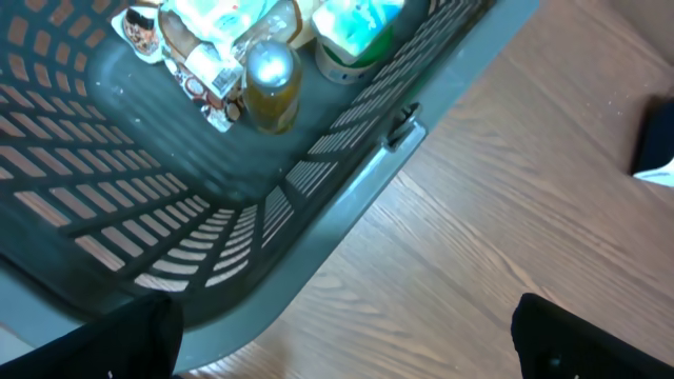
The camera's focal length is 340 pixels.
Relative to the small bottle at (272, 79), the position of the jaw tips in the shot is lower.
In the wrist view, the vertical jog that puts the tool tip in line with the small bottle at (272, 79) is 0.04 m up.
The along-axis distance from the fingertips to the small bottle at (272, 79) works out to 0.16 m.
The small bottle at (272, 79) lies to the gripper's left.
